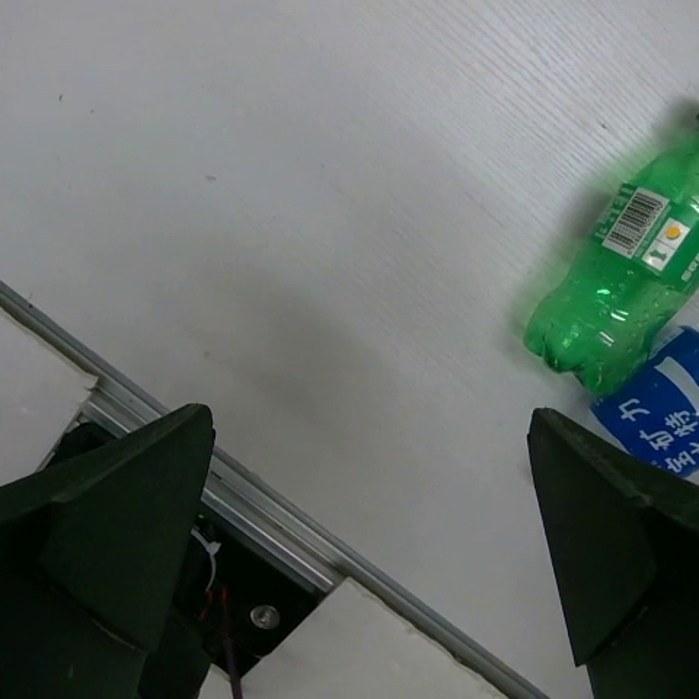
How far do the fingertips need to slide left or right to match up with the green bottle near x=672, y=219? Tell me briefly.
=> Should be 13.3cm right.
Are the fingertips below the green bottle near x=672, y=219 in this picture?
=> Yes.
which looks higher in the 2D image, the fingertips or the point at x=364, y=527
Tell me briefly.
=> The fingertips are higher in the 2D image.
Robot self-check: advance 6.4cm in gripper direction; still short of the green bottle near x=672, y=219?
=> Yes
